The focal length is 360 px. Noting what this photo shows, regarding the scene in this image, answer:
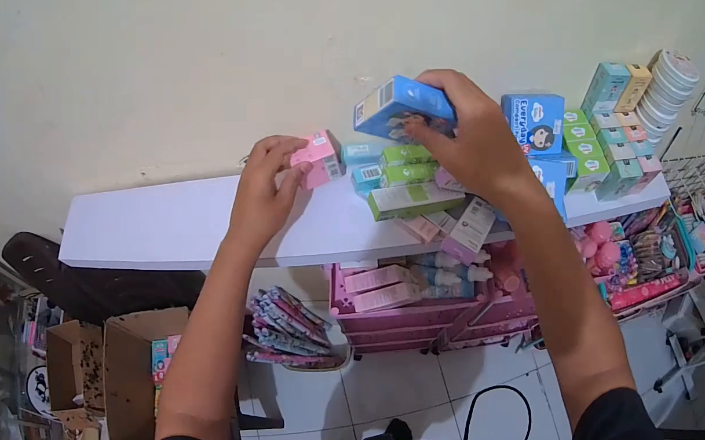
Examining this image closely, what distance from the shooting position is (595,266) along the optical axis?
0.629 metres

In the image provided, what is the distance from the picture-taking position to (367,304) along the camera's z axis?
2.068 ft

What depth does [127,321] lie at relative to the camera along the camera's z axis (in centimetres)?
84.8

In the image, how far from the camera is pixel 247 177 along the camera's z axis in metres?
0.420

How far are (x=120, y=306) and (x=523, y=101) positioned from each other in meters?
1.162

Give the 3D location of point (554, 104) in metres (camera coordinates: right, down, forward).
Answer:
(0.278, -0.152, 0.416)

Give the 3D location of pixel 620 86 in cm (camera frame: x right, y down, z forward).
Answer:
(39.6, -18.1, 39.0)

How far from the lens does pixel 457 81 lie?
289 millimetres

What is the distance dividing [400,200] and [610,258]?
0.492 metres

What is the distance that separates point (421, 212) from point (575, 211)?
258mm

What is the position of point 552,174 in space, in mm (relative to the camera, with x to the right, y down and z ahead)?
(258, -52, 408)

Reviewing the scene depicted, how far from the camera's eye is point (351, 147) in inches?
20.90

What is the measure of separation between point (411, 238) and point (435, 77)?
279mm

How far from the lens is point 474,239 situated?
16.28 inches

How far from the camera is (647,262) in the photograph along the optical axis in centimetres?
76.9

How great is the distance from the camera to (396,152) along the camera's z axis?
46.6 cm

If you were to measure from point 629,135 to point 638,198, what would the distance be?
4.95 inches
